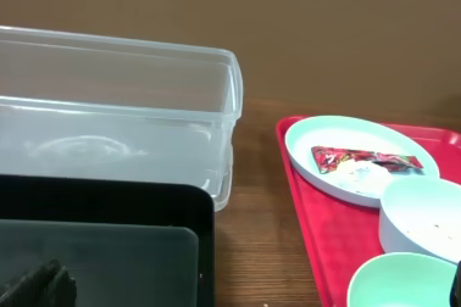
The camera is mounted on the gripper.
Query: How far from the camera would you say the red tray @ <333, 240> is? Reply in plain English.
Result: The red tray @ <333, 240> appears at a camera distance of 37.0 centimeters.
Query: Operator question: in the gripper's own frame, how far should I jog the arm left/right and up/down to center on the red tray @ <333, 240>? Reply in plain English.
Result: To center the red tray @ <333, 240> on the tool axis, the gripper moves 6.7 centimeters to the right and 17.5 centimeters down.
